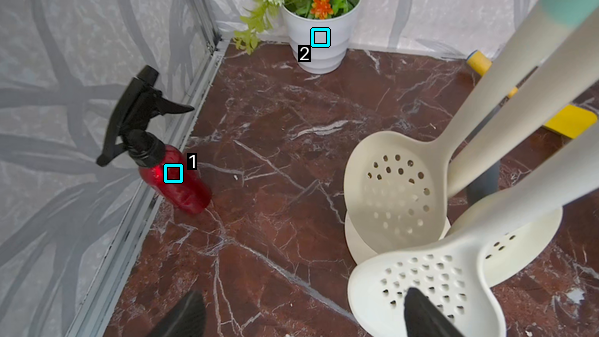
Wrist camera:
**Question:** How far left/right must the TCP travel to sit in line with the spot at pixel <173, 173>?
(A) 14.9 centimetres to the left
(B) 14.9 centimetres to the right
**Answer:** (A)

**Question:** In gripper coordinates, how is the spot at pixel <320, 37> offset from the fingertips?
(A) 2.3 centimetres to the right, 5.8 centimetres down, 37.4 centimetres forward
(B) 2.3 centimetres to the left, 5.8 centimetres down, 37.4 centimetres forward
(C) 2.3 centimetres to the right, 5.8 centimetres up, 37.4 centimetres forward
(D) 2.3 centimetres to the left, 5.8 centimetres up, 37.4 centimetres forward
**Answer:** (C)

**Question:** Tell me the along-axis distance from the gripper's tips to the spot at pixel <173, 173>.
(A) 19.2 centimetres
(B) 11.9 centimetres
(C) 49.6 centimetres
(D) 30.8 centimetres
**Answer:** (A)

